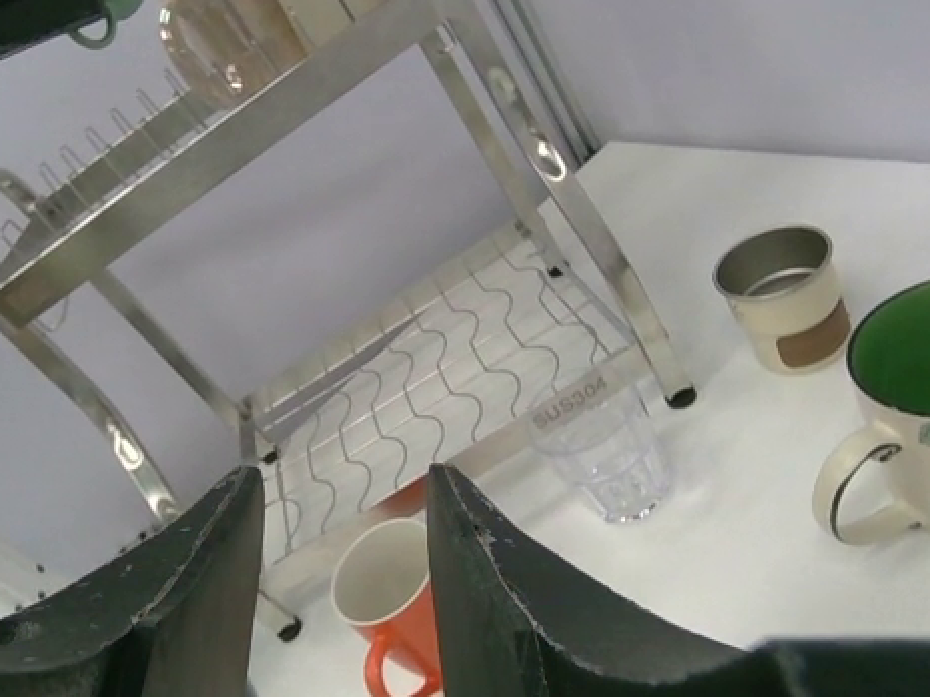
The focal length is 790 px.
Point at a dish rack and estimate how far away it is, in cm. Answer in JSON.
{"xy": [439, 379], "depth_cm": 73.7}
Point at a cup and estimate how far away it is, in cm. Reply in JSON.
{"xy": [926, 353], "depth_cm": 44.1}
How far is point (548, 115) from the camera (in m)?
0.991
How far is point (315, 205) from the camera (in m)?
0.913
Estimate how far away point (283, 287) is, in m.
0.929
